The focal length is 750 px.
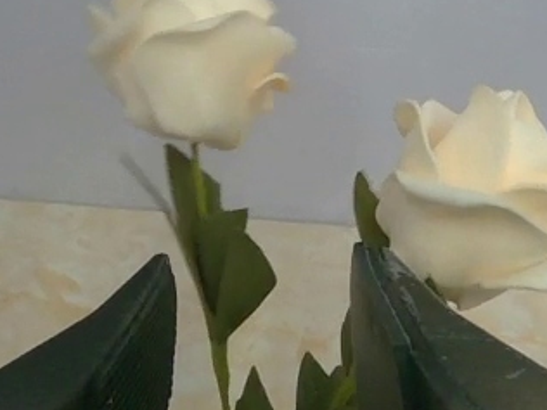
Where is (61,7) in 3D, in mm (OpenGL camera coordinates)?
(-101, 94, -350)

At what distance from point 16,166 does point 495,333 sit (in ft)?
0.891

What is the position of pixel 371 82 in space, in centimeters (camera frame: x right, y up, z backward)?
(4.9, 6.1, -37.1)

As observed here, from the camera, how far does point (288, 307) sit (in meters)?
0.386

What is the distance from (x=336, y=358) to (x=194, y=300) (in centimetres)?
7.8

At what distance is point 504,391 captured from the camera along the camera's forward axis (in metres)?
0.080

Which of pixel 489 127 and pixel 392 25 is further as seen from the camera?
pixel 392 25

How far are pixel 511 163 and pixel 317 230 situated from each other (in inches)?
11.80

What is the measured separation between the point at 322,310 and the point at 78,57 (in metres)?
0.176

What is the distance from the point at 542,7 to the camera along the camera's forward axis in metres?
0.341

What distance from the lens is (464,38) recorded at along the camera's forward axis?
0.353m

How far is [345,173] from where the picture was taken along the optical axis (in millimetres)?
409

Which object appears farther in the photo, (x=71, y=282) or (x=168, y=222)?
(x=168, y=222)

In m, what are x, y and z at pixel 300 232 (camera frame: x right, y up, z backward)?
(0.015, -0.015, -0.425)

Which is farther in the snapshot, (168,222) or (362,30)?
(168,222)

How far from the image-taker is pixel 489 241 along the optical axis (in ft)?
0.421

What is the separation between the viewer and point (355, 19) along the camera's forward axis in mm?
349

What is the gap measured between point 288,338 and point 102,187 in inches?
5.40

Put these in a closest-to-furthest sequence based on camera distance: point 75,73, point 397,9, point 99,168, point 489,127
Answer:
point 489,127 → point 397,9 → point 75,73 → point 99,168

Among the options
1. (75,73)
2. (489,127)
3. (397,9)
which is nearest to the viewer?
(489,127)

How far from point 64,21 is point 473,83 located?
202mm

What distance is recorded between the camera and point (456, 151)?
0.133 metres

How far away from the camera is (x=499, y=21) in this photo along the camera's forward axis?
346 millimetres
